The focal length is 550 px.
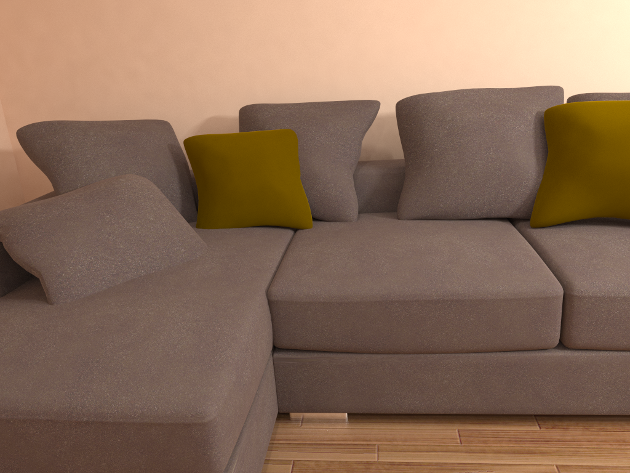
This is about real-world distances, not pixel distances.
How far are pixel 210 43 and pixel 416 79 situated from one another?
116 cm

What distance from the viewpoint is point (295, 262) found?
211cm

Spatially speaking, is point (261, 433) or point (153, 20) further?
point (153, 20)

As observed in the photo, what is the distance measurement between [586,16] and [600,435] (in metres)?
2.07

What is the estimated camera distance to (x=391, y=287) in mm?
1845

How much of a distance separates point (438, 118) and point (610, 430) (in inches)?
55.8

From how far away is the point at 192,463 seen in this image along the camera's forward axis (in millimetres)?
1339

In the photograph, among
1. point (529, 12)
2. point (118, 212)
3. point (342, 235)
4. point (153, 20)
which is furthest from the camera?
point (153, 20)

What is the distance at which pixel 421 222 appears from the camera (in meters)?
2.46

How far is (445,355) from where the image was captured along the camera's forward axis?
189 centimetres

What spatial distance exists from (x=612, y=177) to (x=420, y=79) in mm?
1217

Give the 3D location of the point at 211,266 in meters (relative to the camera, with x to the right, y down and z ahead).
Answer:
(-0.39, 0.11, 2.07)

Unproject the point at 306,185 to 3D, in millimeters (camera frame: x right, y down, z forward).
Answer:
(-43, -246, 2615)

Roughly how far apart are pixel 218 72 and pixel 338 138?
920 mm

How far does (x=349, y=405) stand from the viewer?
6.54ft

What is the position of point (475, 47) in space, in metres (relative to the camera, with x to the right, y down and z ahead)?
(0.85, -1.01, 2.90)

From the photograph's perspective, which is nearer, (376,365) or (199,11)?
(376,365)

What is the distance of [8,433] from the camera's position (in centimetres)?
137

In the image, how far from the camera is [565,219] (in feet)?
7.35

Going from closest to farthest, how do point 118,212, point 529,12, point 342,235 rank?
point 118,212 < point 342,235 < point 529,12

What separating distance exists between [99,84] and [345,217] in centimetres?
172

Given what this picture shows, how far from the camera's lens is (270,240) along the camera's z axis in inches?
94.0

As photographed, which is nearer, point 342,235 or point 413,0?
point 342,235
